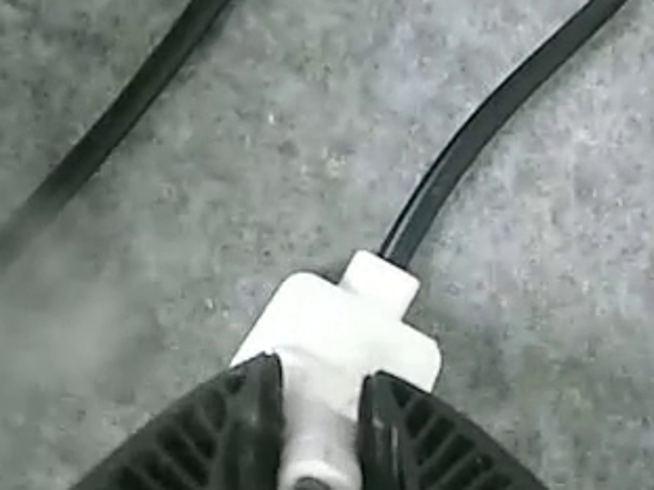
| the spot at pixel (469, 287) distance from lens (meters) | 0.15 |
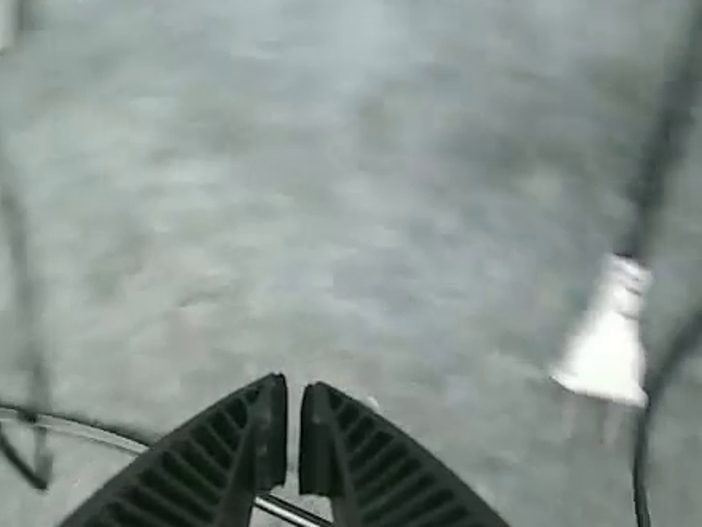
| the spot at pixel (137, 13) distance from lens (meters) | 0.19 |
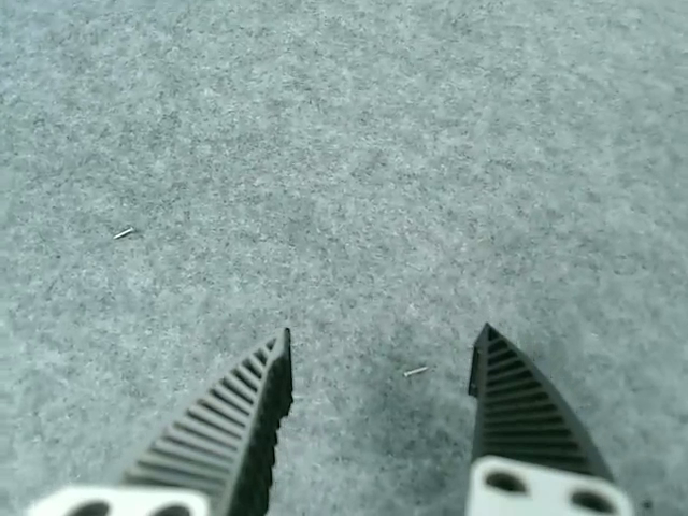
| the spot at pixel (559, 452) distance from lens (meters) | 0.08 |
